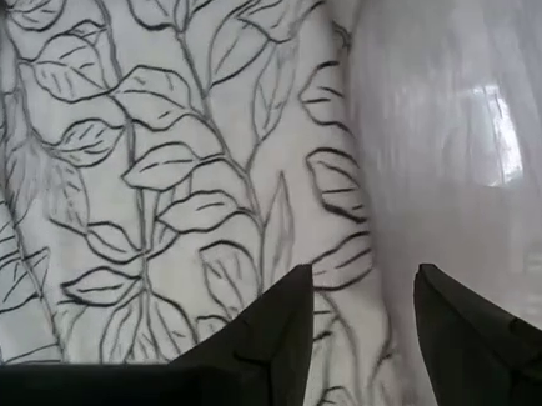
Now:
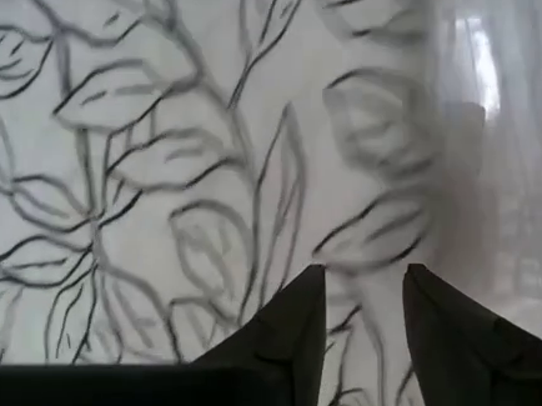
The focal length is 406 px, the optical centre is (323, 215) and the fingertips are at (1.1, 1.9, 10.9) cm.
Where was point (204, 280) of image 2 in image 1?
[222, 300]
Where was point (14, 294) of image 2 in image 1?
[78, 312]
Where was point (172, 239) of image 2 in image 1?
[200, 268]
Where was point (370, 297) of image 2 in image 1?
[343, 309]
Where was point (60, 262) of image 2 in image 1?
[117, 287]
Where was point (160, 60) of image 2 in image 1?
[196, 141]
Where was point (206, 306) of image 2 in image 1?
[224, 320]
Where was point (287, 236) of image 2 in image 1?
[283, 266]
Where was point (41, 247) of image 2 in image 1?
[103, 275]
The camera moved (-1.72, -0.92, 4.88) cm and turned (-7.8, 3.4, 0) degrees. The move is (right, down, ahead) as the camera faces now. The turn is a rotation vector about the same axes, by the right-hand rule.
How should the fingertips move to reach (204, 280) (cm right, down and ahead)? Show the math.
Same point in image 1: (222, 300)
Lens distortion: small
With the camera's turn undone = (222, 300) rotated by (7.8, -3.4, 0) degrees = (198, 244)
Shift in y = 244 - 280 = -36 px
Pixels from centre = 244 - 215 = 29 px
Depth = (focal length × move down - pixels from centre × move ahead) / shift = (406 × (-0.92) - 29 × 4.88) / (-36) = (-373.52 - 141.52) / (-36) = -515.04 / (-36) = 14.3 cm
Right of the camera = (x - centre x) × depth / focal length = (204 - 323) × 14.3 / 406 = -4.2 cm
Down from the camera = (y - centre y) × depth / focal length = (280 - 215) × 14.3 / 406 = 2.3 cm
Offset = (right, down, depth) - fingertips = (-4.2, 2.3, 14.3) - (1.1, 1.9, 10.9) = (-5.3, 0.4, 3.4) cm
If I closed now, would that point be between the fingertips? no
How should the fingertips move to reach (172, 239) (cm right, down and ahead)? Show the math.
Same point in image 1: (200, 268)
Lens distortion: small
With the camera's turn undone = (200, 268) rotated by (7.8, -3.4, 0) degrees = (174, 213)
Shift in y = 213 - 239 = -26 px
Pixels from centre = 213 - 215 = -2 px
Depth = (focal length × move down - pixels from centre × move ahead) / shift = (406 × (-0.92) - (-2) × 4.88) / (-26) = (-373.52 - (-9.76)) / (-26) = -363.76 / (-26) = 14.0 cm
Right of the camera = (x - centre x) × depth / focal length = (172 - 323) × 14.0 / 406 = -5.2 cm
Down from the camera = (y - centre y) × depth / focal length = (239 - 215) × 14.0 / 406 = 0.8 cm
Offset = (right, down, depth) - fingertips = (-5.2, 0.8, 14.0) - (1.1, 1.9, 10.9) = (-6.3, -1.1, 3.1) cm
If I closed now, would that point be between the fingertips? no
